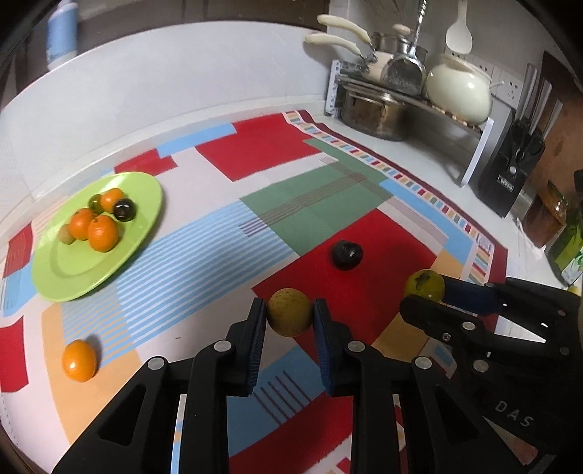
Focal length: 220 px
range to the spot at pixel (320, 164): 32.9 centimeters
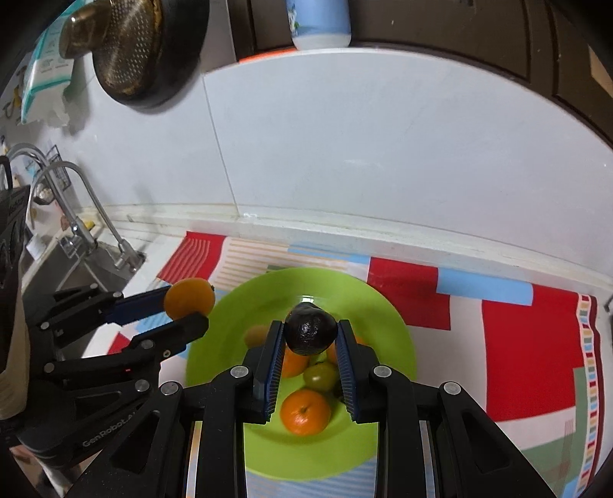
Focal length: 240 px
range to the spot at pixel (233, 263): 30.6 centimeters
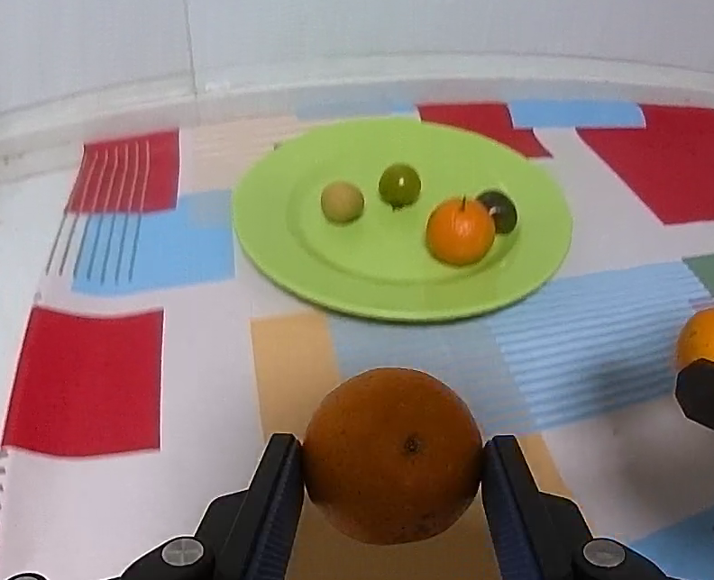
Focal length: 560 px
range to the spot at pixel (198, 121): 43.9 centimeters
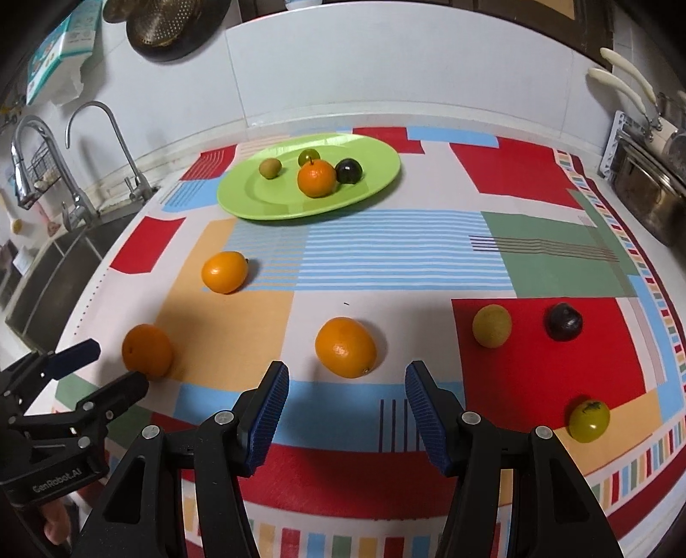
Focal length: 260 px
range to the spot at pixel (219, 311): 18.6 centimeters
